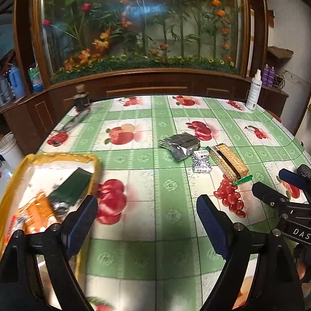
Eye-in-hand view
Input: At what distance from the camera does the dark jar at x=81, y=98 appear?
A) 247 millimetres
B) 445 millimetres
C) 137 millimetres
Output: B
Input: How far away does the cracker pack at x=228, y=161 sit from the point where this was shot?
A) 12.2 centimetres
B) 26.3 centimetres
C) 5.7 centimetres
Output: B
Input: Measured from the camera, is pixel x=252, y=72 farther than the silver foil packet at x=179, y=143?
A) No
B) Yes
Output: B
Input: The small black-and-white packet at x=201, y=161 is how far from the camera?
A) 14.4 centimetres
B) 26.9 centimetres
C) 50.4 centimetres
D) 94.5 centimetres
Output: B
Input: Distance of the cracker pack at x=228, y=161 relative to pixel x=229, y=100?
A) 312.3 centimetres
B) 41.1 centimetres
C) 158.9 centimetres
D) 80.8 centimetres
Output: B
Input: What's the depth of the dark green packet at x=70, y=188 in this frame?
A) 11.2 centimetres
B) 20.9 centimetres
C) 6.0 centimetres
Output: B
